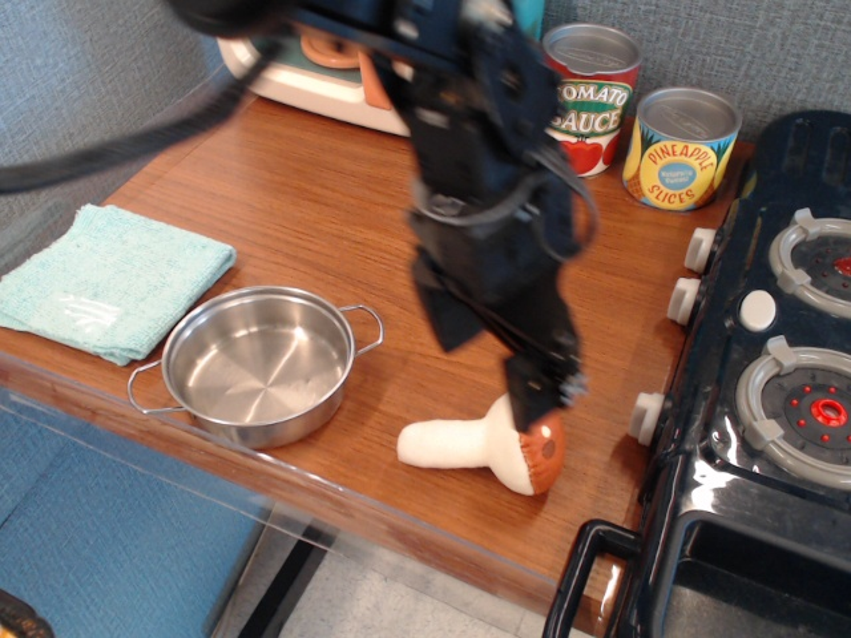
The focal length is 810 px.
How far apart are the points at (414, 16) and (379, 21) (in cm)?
0.8
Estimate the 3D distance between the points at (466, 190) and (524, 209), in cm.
2.6
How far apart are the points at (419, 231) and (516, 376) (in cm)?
7.5
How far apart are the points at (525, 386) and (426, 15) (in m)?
0.146
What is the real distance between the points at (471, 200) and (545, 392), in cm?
8.4
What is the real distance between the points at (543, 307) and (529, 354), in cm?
1.8
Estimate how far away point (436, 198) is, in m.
0.271
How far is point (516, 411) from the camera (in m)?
0.321
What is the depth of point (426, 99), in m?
0.251
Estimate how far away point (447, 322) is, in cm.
35.8
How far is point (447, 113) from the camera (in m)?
0.244
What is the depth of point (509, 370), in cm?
29.8
